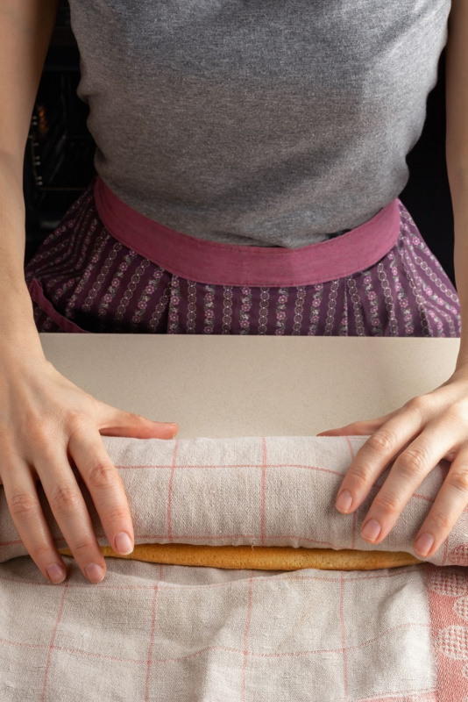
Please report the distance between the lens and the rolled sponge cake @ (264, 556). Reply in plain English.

I'd estimate 78.7 cm.

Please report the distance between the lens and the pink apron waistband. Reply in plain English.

I'd estimate 106.3 cm.

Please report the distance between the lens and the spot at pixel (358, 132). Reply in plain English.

I'd estimate 99.2 cm.

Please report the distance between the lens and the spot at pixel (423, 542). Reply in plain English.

I'd estimate 76.4 cm.

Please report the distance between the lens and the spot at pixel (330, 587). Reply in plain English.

I'd estimate 77.0 cm.

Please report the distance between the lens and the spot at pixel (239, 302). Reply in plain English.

I'd estimate 107.8 cm.

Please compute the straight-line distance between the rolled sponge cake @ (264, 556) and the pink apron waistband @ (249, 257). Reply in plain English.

~37.5 cm

